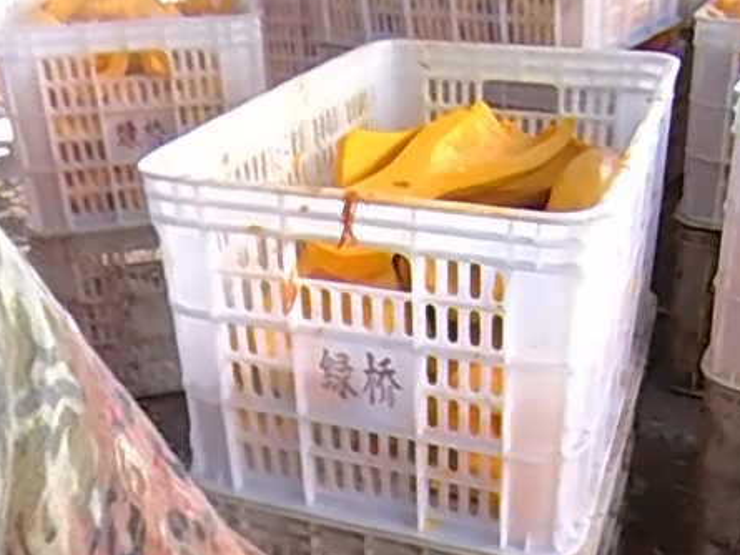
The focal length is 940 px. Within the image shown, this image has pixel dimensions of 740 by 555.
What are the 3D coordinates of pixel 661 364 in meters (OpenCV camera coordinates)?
(0.453, 0.136, 1.426)

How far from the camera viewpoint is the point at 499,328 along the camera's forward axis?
25.44 inches

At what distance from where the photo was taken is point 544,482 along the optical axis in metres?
0.687

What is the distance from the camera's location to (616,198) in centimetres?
60.5

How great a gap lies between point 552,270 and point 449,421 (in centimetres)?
16.0

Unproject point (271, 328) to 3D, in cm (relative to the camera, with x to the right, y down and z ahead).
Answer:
(-7.4, 3.9, 72.0)

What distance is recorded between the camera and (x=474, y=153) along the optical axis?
3.203 feet

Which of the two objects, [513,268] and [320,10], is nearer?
[513,268]

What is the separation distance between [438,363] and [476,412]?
5.0cm

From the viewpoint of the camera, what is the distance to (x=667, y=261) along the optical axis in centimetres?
135.5

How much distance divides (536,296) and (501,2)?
0.751m

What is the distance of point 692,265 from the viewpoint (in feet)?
4.299

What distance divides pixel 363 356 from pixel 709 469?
0.456 metres

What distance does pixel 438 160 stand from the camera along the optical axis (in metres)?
0.946

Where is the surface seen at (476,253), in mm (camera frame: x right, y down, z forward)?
(72, -16, 622)

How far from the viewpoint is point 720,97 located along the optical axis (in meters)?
1.207

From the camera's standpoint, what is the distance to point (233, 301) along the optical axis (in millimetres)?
723

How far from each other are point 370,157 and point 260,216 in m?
0.298

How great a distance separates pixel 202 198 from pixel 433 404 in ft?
0.747
